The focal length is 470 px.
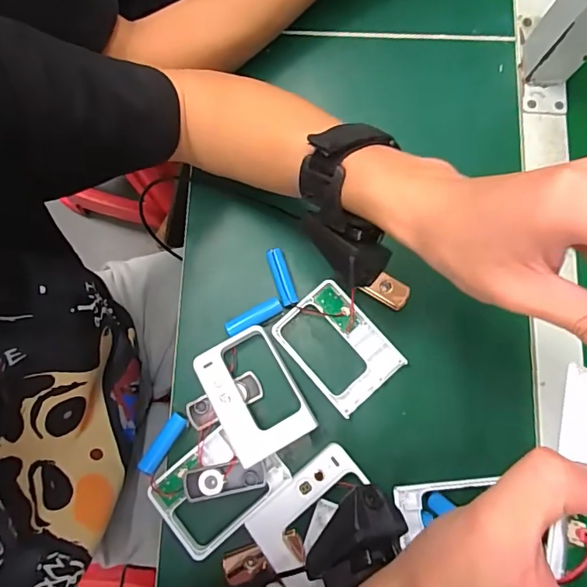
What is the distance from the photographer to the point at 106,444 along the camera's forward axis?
421 millimetres

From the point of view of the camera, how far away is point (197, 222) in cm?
41.2

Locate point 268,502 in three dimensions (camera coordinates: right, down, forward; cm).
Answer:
(-2.0, 16.0, 36.5)

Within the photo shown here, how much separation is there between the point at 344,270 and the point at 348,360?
113mm

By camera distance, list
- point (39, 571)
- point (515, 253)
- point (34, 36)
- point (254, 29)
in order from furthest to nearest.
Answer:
point (254, 29) → point (39, 571) → point (34, 36) → point (515, 253)

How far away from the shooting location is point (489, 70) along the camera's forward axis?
17.07 inches

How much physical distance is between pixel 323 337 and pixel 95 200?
83.2 centimetres

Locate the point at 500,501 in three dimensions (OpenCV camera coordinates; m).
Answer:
(0.073, 0.073, 0.170)

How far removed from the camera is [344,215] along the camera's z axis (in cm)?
28.1

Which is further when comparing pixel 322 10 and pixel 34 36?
pixel 322 10

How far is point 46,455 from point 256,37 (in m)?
0.379

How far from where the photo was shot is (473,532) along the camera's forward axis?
17.1 centimetres

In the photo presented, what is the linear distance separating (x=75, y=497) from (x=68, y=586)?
0.232 ft

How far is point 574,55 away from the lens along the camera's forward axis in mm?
391

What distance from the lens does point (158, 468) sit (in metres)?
0.368

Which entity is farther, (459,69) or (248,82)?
(459,69)

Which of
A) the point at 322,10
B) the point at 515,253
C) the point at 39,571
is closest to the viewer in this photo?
the point at 515,253

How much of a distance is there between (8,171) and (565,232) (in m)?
0.266

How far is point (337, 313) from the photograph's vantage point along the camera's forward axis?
1.270ft

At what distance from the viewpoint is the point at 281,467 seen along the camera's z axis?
0.373m

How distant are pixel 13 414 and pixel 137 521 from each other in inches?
8.03

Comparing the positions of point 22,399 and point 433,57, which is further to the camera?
point 433,57

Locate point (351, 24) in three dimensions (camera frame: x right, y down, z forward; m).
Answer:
(0.054, -0.254, 0.433)
